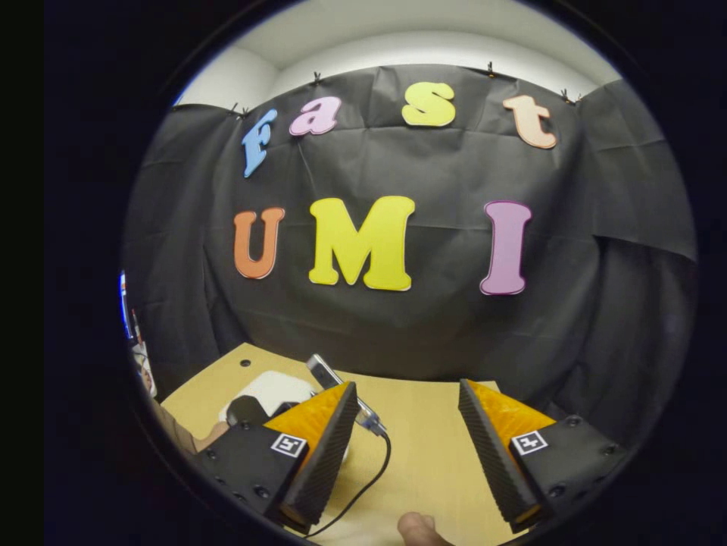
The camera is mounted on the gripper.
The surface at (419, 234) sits 66.4 centimetres from the camera.
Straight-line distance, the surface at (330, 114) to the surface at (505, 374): 130.7 centimetres.
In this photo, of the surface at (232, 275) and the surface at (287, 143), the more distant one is the surface at (232, 275).
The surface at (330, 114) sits 73.9 centimetres from the camera.
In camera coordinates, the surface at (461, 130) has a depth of 61.7 centimetres.
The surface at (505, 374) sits 65.9 centimetres from the camera.
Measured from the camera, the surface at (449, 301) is 65.0 centimetres away.
